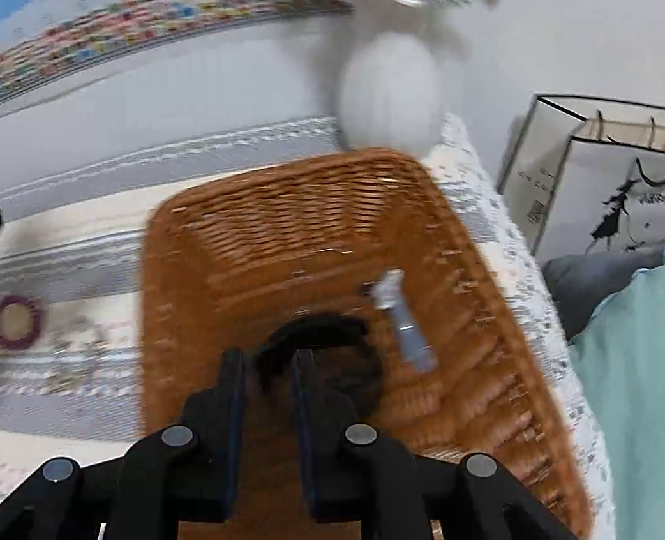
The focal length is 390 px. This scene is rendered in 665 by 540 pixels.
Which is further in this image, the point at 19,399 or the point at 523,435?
the point at 19,399

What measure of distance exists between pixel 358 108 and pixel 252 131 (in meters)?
0.14

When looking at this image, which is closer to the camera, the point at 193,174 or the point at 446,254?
the point at 446,254

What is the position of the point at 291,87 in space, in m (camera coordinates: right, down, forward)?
(-0.037, -0.187, 0.371)

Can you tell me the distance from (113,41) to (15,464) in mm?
391

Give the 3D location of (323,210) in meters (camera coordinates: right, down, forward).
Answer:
(-0.006, -0.043, 0.284)

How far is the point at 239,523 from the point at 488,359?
0.518ft

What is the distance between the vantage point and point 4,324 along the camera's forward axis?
252mm

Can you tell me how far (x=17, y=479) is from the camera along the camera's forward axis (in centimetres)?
18.7

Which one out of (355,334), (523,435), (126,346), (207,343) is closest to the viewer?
(523,435)

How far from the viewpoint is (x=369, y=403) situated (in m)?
0.20

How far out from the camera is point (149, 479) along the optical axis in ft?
0.20

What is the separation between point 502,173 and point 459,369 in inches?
14.49

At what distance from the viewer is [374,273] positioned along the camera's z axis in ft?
0.89

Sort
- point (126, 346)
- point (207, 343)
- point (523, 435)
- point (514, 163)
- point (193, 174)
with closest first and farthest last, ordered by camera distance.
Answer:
point (523, 435), point (207, 343), point (126, 346), point (193, 174), point (514, 163)

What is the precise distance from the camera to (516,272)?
0.28m

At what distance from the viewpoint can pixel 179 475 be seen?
6.8 centimetres

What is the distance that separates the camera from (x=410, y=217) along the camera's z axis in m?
0.26

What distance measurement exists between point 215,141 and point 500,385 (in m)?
0.35

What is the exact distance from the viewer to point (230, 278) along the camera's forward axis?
0.910 ft

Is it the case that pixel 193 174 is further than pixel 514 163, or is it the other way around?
pixel 514 163

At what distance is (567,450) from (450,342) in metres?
0.10

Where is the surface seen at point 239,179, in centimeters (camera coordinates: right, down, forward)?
(-6.3, -6.3, 25.9)
